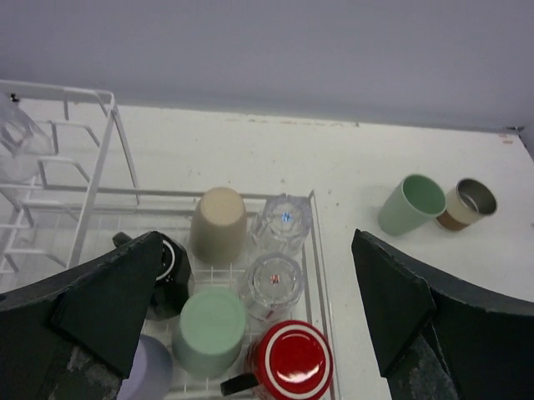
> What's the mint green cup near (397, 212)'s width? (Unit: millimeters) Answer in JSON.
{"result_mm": 68}
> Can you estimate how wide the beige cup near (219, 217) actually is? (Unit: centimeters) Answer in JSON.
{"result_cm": 6.7}
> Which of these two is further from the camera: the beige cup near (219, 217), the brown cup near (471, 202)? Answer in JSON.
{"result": "brown cup"}
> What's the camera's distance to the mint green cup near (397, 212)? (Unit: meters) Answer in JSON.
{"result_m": 0.529}
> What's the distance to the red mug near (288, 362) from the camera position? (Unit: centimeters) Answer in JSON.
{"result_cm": 32.8}
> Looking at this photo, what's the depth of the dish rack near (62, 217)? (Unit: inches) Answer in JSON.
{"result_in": 18.8}
